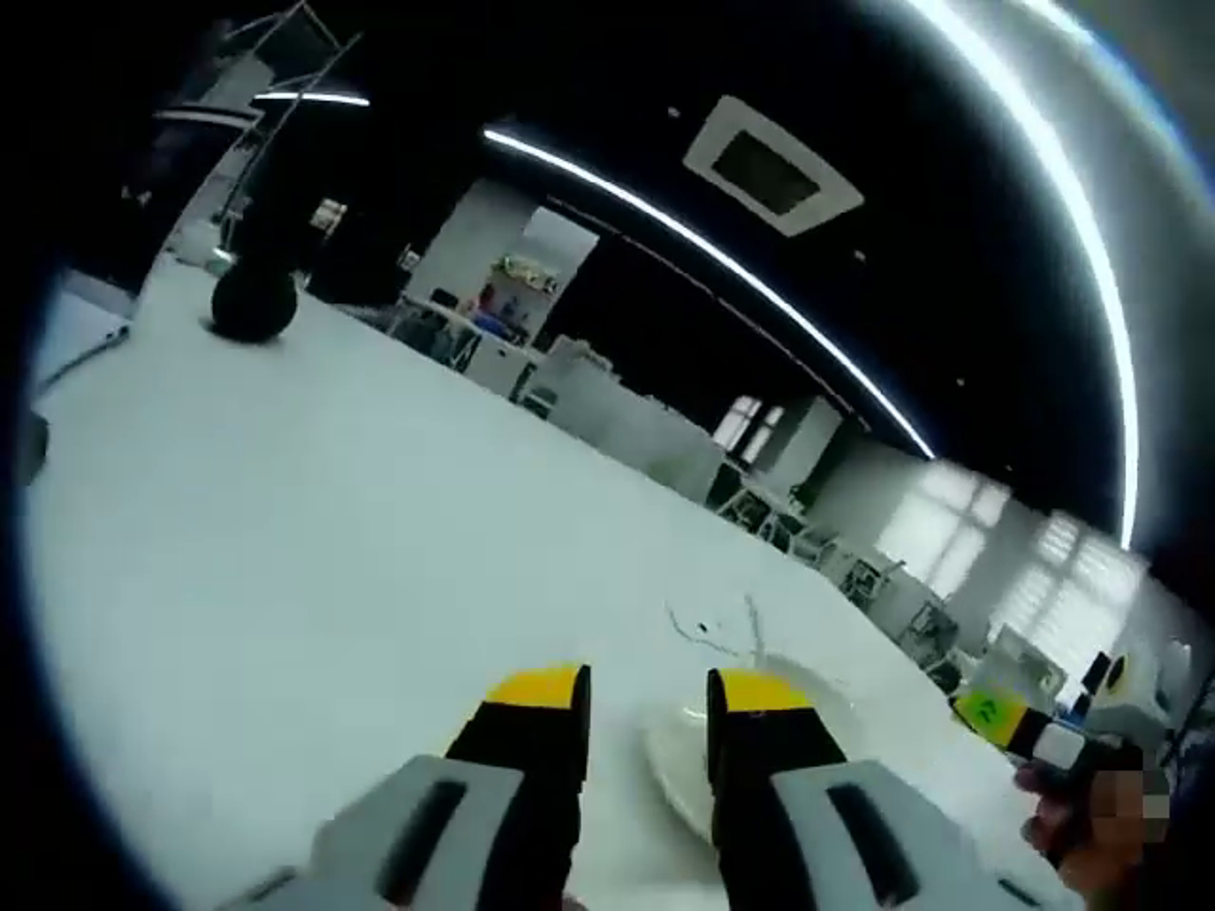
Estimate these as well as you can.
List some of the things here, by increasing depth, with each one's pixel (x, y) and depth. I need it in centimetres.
1. white plate: [674, 737]; 20.6 cm
2. ceiling air conditioner: [743, 152]; 163.1 cm

